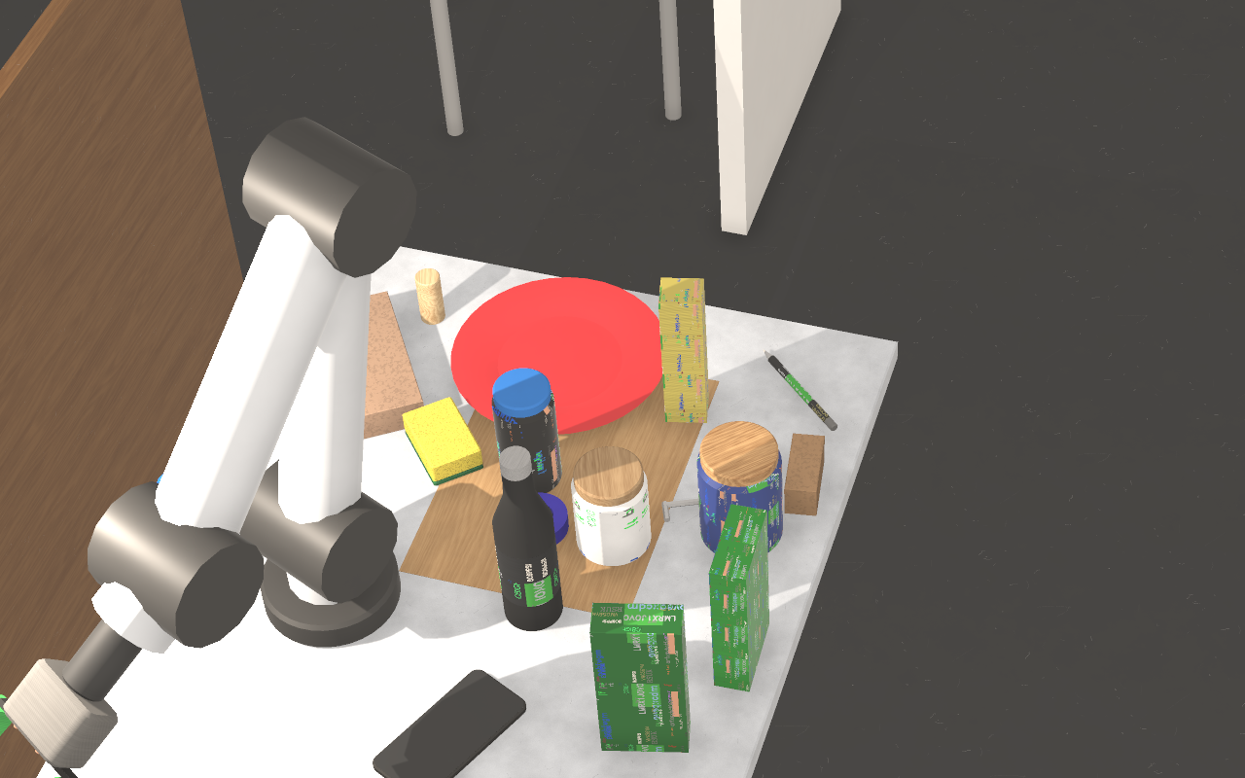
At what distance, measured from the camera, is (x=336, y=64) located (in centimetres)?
469.1

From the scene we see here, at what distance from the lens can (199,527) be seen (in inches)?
91.06

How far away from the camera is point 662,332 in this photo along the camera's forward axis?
2.73m

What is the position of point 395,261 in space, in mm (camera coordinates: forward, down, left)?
(3024, -148, 263)

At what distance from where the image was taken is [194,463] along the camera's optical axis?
2.32 metres

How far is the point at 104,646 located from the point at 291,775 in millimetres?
284

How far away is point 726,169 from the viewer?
13.888 ft

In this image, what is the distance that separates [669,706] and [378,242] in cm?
52.0

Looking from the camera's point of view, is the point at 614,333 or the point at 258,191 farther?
the point at 614,333

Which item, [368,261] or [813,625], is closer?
[368,261]

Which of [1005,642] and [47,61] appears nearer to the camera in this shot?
[47,61]

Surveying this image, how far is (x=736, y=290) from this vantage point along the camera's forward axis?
424.5cm

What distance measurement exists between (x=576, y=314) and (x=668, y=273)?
53.12 inches

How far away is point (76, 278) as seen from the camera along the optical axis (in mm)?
2770

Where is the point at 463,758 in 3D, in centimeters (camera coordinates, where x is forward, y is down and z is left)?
(253.2, 35.7, 15.4)

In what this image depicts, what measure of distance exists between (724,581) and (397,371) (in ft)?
1.82

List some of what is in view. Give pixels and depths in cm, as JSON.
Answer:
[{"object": "phone", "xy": [452, 730], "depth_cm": 255.5}, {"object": "box", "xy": [739, 597], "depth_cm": 247.1}]

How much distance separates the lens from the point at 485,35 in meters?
4.72
